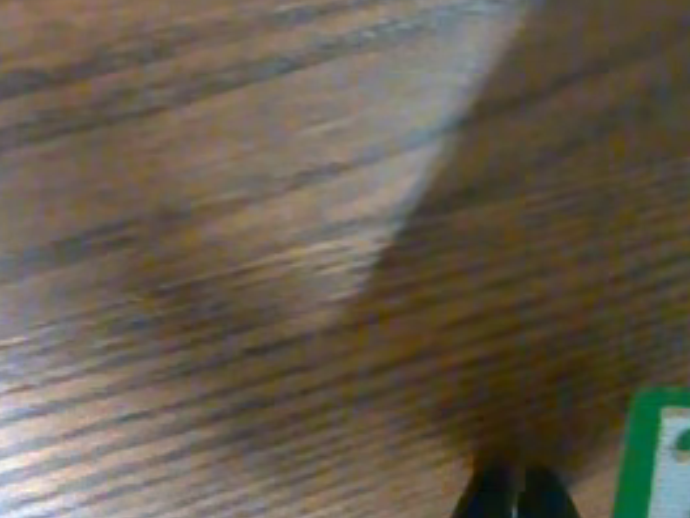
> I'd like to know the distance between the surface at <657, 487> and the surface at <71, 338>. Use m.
Best guess: 0.055 m.
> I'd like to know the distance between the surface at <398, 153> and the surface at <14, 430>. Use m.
Best guess: 0.041 m.
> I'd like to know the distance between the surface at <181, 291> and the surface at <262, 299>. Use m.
Best guess: 0.007 m.
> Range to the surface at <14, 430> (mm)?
Its depth is about 82 mm.
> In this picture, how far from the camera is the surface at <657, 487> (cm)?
It's about 7.9 cm away.
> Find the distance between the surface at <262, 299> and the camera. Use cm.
Close to 8.1 cm.
